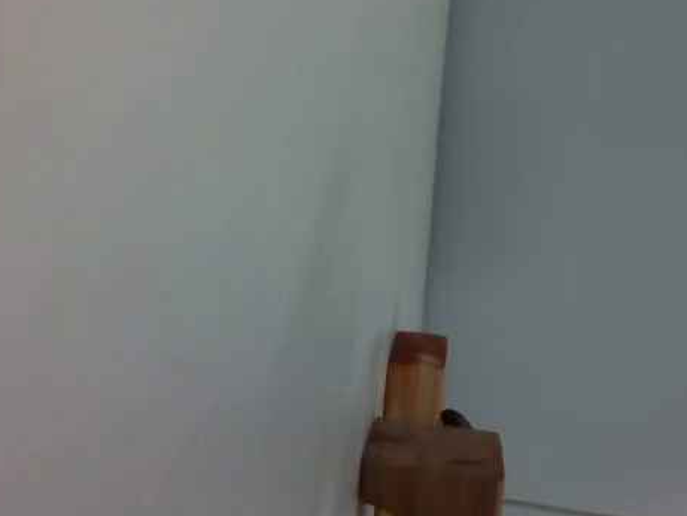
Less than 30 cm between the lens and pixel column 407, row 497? Yes.
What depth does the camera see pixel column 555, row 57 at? 44.8 cm.
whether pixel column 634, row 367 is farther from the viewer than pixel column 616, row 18 Yes.
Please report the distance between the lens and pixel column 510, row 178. 48.0 cm.
